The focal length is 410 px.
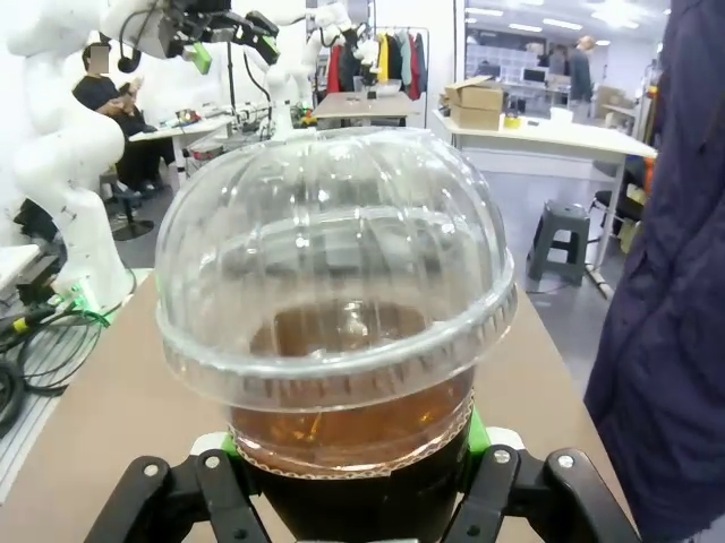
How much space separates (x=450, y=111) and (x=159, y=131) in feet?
5.516

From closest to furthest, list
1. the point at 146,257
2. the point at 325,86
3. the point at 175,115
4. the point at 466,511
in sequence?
1. the point at 466,511
2. the point at 175,115
3. the point at 146,257
4. the point at 325,86

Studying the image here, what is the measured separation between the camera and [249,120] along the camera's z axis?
2.473 m

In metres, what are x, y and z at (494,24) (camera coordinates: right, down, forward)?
(1.610, -3.165, 4.160)

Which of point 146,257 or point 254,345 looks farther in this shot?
point 146,257

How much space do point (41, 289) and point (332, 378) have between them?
1.065 metres

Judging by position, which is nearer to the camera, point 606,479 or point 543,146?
point 606,479

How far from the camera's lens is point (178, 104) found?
2133 mm

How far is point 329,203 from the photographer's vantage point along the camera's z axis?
0.275 feet

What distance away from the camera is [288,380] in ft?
0.259

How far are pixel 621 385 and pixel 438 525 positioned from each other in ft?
1.326

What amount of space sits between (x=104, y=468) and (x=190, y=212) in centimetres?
36.1

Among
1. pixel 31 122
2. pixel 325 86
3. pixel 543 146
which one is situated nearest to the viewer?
pixel 31 122

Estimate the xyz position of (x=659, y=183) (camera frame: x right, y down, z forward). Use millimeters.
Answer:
(325, -108, 358)

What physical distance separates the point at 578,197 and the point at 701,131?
12.631ft

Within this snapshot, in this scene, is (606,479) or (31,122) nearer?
(606,479)

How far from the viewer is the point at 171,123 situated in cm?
217.9

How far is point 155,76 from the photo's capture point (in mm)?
2083

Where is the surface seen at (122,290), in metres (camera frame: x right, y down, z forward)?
(-0.522, 0.018, 0.787)

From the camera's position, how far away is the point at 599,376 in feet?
1.491

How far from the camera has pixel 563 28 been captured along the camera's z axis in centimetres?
414.6

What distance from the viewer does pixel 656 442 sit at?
13.22 inches

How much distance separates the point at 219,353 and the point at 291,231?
3.0cm
